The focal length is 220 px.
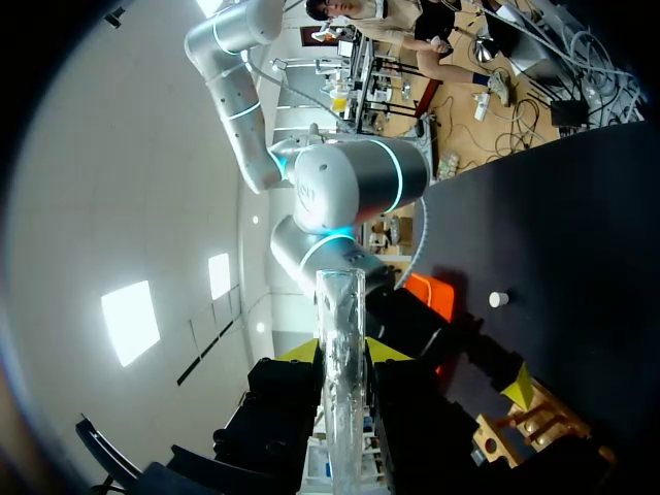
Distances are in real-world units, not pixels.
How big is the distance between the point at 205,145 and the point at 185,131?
495 mm

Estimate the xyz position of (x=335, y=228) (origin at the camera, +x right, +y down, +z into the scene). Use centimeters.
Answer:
(-0.6, -3.3, 23.8)

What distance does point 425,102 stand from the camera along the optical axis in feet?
5.844

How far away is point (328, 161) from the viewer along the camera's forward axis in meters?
0.197

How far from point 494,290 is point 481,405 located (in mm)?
205

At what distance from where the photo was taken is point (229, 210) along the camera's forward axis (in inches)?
124.12

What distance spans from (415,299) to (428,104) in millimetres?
2474

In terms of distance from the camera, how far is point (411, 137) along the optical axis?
79.58 inches

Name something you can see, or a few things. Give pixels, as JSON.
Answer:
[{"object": "test tube", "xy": [339, 372]}]

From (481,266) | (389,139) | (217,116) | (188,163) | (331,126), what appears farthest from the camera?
(331,126)

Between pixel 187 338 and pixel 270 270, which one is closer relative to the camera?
pixel 187 338

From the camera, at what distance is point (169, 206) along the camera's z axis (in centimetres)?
167.7

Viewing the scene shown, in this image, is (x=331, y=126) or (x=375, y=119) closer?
(x=375, y=119)

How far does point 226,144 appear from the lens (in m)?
2.686

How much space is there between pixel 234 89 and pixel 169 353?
2.364 metres

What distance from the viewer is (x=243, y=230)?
3.615 meters

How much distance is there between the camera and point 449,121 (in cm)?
149.4

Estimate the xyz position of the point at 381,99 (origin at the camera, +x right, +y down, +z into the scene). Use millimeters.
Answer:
(725, -2885, 3169)
